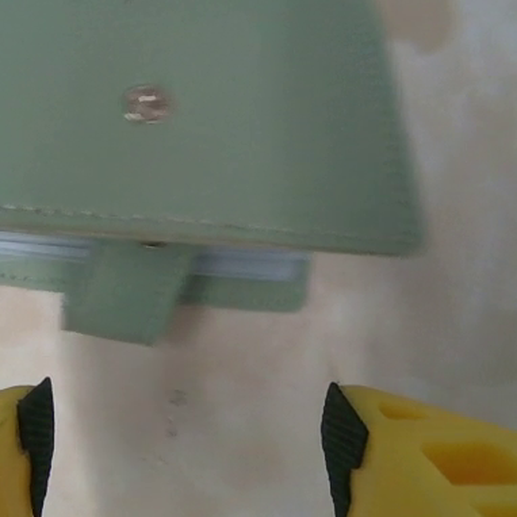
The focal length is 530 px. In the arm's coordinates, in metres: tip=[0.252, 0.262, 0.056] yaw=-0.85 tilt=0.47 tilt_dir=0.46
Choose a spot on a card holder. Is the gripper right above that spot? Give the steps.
Card holder: pixel (117, 106)
Where the gripper would land: (162, 346)
Offset right in the picture ≈ -0.012 m
Offset up in the picture ≈ 0.054 m
Picture right, in the arm's axes = (cos(yaw), sin(yaw)) = (cos(-0.85), sin(-0.85)) = (0.660, -0.751)
Picture up, in the arm's axes = (-sin(yaw), cos(yaw)) = (0.751, 0.660)
Move = offset right · picture right + offset up · picture up = -0.012 · (0.660, -0.751) + 0.054 · (0.751, 0.660) = (0.033, 0.045) m
New position = tip + move = (0.252, 0.262) + (0.033, 0.045) = (0.285, 0.307) m
Distance to move = √(0.033² + 0.045²) = 0.056 m
Lined up (within 0.02 m)? 0.056 ≥ 0.02, so no
